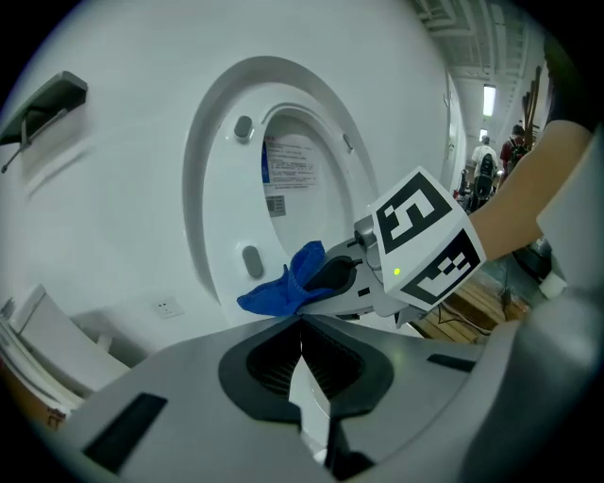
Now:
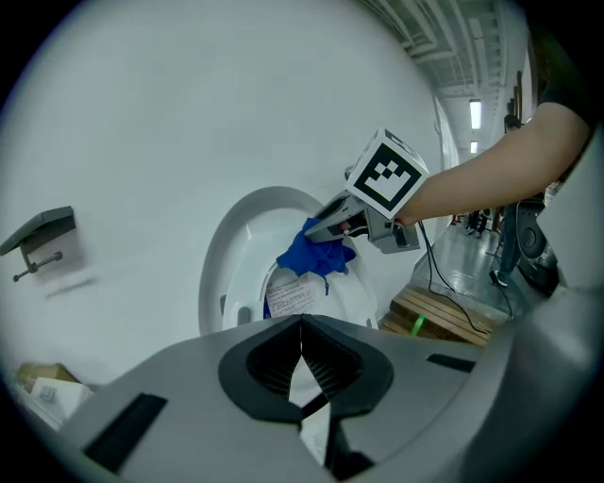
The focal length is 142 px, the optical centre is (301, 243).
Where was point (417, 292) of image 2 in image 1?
hidden
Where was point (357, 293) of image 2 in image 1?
[361, 177]
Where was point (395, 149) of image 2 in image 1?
moved
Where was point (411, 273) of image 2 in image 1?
hidden
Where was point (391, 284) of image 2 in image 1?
hidden
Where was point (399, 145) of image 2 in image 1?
moved
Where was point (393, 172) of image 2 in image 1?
moved
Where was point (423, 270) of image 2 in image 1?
hidden
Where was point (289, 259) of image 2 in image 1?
moved
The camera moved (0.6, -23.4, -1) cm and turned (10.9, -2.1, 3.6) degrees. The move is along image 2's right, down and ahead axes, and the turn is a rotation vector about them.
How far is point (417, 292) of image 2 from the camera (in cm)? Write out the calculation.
Match in image 1: hidden, so can't triangulate
Depth ≈ 98.4 cm
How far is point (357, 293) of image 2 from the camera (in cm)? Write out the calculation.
Match in image 1: (361, 177)
Lens distortion: too large to triangulate
Depth ≈ 33.9 cm
